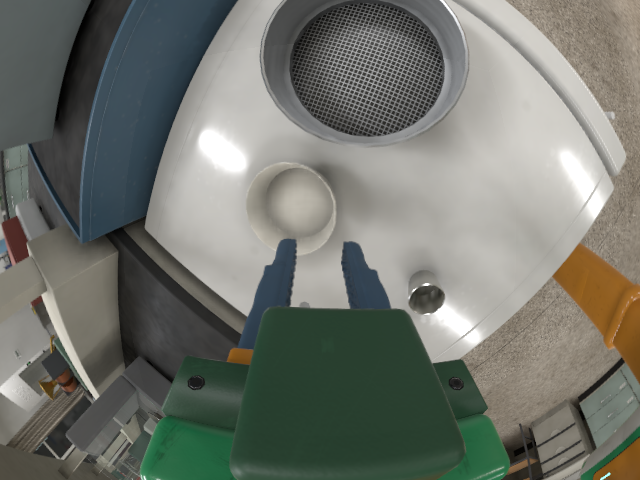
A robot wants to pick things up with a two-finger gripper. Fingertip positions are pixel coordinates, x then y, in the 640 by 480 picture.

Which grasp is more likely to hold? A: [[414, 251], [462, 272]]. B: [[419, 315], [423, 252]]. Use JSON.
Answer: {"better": "B", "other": "slips"}

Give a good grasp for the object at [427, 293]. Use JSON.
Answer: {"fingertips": [[398, 292], [449, 279]]}

